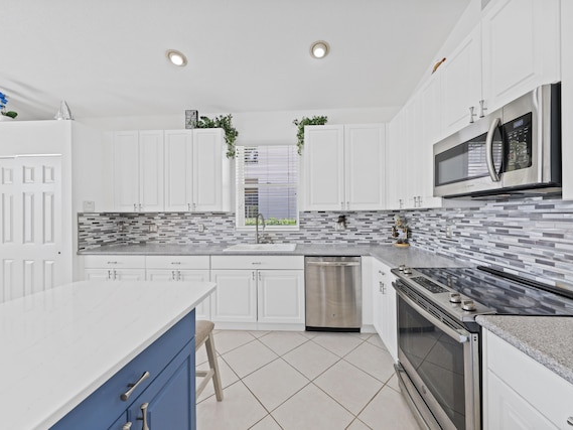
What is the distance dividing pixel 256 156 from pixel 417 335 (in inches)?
107

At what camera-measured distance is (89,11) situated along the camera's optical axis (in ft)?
7.57

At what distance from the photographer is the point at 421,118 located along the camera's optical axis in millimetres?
2075

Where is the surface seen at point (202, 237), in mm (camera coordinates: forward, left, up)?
(3468, 1125, -303)

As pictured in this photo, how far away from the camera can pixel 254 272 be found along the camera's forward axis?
2.78 meters

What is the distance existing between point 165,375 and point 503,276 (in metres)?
1.92

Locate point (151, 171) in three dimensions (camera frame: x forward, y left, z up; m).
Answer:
(3.19, 1.66, 0.53)

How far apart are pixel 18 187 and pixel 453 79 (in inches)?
172

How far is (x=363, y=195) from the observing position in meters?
2.91

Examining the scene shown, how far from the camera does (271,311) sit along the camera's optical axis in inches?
109

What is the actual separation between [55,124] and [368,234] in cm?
382

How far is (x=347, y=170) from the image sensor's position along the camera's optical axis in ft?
9.60

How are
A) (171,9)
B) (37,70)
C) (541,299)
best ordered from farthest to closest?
(37,70) → (171,9) → (541,299)

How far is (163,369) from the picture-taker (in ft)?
3.12

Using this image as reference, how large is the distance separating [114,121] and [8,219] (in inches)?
65.8

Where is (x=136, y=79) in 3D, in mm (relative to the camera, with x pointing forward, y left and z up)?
(2944, 1705, 1550)

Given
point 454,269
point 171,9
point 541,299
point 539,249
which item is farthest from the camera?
point 171,9

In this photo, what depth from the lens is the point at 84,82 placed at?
119 inches

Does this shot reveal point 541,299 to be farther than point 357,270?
No

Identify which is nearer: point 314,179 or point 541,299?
point 541,299

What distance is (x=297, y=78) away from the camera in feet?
9.29

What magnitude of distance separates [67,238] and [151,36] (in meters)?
2.31

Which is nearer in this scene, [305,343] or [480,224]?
[480,224]
